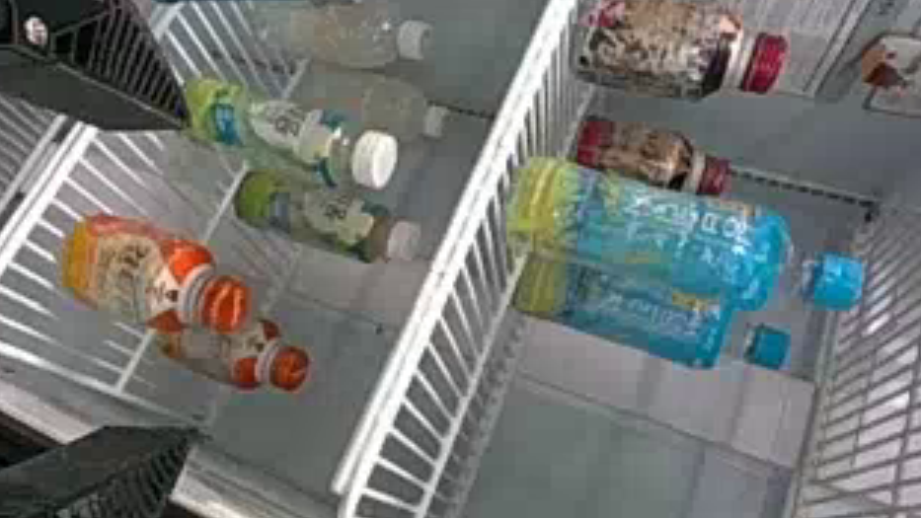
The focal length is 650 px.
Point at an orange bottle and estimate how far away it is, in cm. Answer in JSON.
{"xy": [140, 273], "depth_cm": 43.0}
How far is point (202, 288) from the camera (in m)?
0.431
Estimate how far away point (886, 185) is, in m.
0.595
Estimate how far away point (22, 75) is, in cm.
12.8
